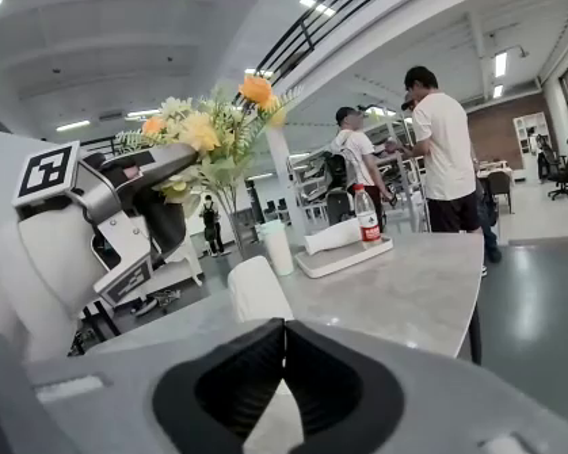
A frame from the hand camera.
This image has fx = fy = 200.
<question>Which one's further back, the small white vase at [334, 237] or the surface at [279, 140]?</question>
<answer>surface at [279, 140]</answer>
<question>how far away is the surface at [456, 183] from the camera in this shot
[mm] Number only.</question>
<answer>1067</answer>
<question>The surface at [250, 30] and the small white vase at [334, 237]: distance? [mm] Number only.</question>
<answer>5237</answer>
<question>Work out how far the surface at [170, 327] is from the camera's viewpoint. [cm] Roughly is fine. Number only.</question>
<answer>54</answer>
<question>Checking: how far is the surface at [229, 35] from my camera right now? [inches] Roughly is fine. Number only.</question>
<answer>144</answer>
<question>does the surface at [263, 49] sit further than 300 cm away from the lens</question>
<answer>yes</answer>
